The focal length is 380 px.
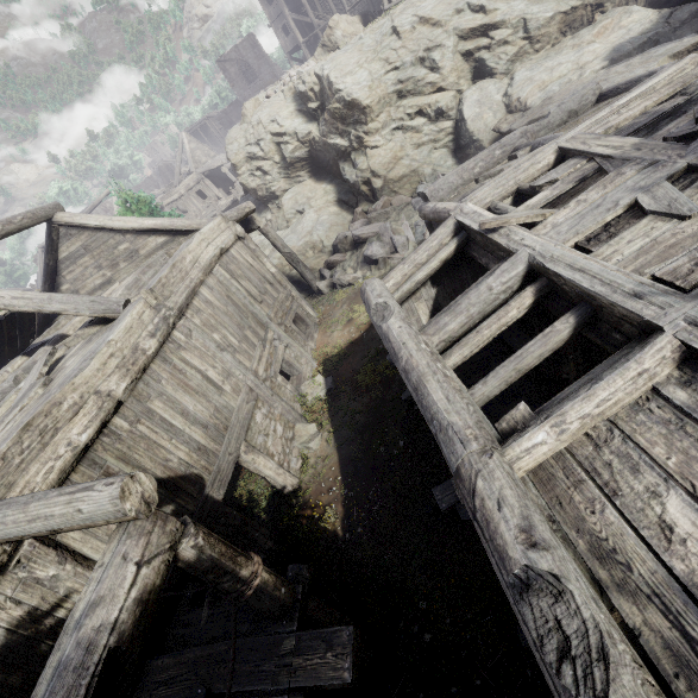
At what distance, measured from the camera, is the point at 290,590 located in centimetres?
487

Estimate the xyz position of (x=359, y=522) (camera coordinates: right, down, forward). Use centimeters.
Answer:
(22, 346, 773)

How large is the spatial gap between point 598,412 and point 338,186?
17.7 m

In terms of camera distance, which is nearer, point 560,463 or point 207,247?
point 560,463

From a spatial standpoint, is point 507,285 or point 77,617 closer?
point 77,617

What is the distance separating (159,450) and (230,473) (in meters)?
1.52

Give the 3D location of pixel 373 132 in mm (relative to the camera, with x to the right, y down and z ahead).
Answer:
(1026, -8802, 15128)

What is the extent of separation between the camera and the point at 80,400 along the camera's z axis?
595cm

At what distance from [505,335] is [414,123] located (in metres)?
11.3

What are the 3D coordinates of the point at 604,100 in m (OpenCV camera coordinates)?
(5.55, -5.40, 7.91)

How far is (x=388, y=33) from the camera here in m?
14.9

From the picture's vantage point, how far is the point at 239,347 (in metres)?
9.62

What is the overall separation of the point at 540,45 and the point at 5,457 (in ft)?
64.0

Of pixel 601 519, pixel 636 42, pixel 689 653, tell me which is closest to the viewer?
pixel 689 653

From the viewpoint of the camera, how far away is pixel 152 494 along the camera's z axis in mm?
3840

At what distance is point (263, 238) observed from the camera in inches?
835

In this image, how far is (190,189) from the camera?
110 feet

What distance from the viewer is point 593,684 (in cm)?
208

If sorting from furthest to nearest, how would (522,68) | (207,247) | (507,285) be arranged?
(522,68), (207,247), (507,285)

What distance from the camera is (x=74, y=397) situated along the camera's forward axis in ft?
19.3

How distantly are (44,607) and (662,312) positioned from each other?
7235 millimetres

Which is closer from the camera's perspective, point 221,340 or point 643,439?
point 643,439

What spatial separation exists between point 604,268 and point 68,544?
7.23 meters
